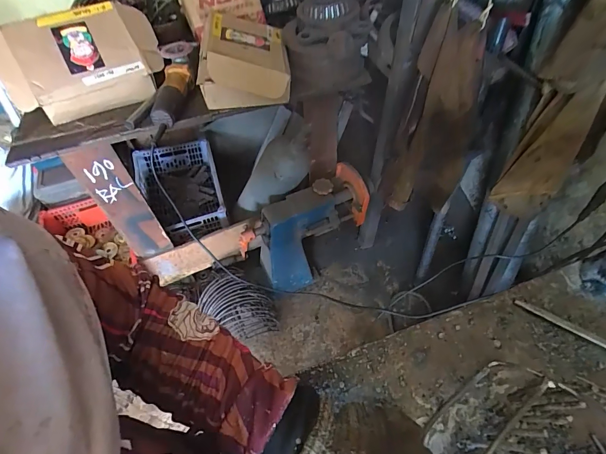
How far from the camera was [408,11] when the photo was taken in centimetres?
75.2

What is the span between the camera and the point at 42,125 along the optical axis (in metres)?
0.83

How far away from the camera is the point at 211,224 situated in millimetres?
1330

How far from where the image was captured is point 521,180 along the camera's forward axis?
0.93 m

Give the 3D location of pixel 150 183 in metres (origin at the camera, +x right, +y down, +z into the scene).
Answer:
(-0.658, -0.186, 1.496)

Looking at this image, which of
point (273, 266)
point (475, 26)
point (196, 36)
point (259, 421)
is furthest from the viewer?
point (273, 266)

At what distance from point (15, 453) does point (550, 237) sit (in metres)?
1.30

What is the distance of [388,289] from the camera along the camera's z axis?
1.38 meters

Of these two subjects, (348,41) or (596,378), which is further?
(348,41)

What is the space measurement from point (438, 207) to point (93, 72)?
3.311ft

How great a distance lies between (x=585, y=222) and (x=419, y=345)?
84.9 centimetres

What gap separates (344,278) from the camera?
145.4 cm

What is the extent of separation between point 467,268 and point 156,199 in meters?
1.22

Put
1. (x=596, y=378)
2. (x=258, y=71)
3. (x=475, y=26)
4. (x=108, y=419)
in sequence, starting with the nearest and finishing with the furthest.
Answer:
(x=108, y=419) → (x=596, y=378) → (x=475, y=26) → (x=258, y=71)

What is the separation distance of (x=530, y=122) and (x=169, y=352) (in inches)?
35.92

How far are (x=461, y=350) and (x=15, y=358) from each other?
401mm

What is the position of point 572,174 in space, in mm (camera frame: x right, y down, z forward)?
(739, -143, 947)

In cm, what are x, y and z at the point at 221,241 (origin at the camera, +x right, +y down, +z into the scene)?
(-30.5, 5.5, 129.9)

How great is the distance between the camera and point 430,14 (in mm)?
740

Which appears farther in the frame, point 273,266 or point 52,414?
point 273,266

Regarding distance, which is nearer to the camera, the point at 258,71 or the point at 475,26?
the point at 475,26

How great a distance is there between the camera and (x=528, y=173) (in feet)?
2.96

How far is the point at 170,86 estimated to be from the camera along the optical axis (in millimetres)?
837
